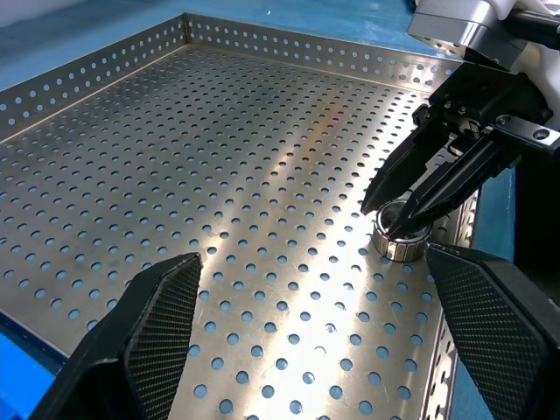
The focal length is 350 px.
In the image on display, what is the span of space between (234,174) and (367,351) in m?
0.20

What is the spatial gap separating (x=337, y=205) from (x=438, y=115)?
11.2 centimetres

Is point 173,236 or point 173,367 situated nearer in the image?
point 173,367

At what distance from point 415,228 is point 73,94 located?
0.42 m

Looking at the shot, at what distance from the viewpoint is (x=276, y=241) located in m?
0.27

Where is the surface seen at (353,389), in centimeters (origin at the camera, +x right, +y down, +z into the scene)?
(4.2, 10.3, 19.9)

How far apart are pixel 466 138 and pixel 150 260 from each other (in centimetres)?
23.6

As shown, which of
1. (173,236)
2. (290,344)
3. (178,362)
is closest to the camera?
(178,362)

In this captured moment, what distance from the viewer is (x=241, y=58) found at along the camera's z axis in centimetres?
51.2

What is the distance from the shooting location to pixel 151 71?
1.578 feet

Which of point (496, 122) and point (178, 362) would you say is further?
point (496, 122)

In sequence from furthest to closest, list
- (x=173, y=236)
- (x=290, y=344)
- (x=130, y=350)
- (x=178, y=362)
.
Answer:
(x=173, y=236), (x=290, y=344), (x=178, y=362), (x=130, y=350)

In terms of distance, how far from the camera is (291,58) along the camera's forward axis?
48.2 centimetres

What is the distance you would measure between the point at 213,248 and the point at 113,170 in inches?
5.79

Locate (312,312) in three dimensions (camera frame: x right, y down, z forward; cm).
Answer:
(2.1, 6.7, 23.2)

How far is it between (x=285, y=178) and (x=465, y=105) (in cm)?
16.7

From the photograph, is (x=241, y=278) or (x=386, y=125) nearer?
(x=241, y=278)

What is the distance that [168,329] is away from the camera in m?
0.08

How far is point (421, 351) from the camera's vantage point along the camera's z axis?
0.690ft

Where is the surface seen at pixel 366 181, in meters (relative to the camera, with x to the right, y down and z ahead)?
(0.079, -0.030, 0.319)

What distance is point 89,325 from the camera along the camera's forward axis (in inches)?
9.00

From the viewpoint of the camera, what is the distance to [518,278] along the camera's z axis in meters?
0.07

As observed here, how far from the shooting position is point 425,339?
0.708 feet
